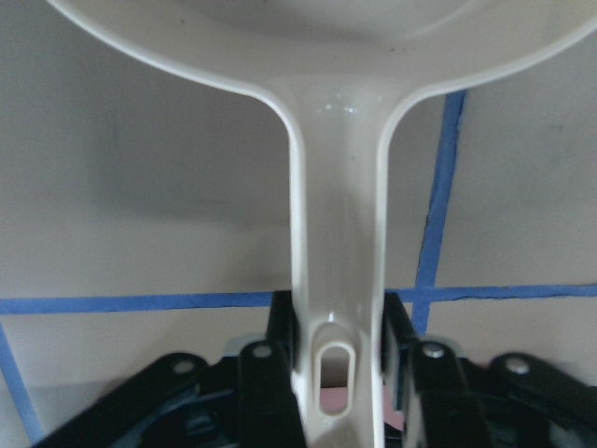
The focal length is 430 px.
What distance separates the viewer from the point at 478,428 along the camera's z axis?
3.10 inches

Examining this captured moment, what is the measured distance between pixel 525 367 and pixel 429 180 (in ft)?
0.397

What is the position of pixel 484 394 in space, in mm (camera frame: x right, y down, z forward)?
(43, 41, 103)

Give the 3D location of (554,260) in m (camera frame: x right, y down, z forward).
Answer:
(0.136, 0.021, 0.233)

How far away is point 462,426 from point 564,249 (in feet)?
0.618

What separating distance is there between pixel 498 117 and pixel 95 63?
0.178 m

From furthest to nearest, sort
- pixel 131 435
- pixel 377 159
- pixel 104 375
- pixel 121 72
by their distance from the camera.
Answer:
pixel 104 375, pixel 121 72, pixel 377 159, pixel 131 435

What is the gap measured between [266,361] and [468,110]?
15.2 cm

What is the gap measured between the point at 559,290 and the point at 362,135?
17.3cm

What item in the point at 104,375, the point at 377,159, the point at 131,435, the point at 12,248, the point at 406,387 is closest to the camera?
the point at 131,435

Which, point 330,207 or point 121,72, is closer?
point 330,207

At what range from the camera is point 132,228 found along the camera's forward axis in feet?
0.682

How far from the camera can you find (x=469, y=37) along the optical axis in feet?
0.500

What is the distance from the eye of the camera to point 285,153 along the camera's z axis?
19.9cm

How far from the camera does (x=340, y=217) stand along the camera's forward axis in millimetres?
145

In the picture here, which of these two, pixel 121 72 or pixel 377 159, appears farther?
pixel 121 72

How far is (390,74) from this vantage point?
0.473ft

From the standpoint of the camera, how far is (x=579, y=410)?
89 mm

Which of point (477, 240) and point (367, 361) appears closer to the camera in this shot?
point (367, 361)

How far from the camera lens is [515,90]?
194 mm

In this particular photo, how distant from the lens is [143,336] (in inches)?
9.19

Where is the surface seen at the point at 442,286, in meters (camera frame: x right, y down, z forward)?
(0.076, 0.034, 0.234)

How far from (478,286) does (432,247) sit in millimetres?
38
